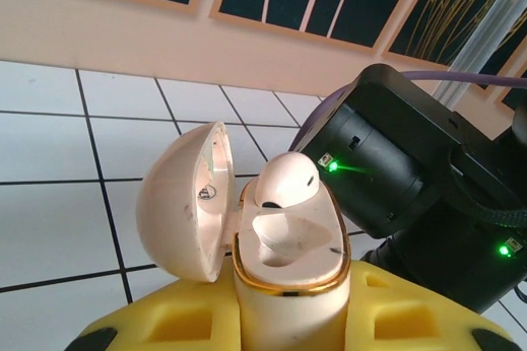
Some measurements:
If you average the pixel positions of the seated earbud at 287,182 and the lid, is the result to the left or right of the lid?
right
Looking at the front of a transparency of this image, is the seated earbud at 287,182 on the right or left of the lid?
right
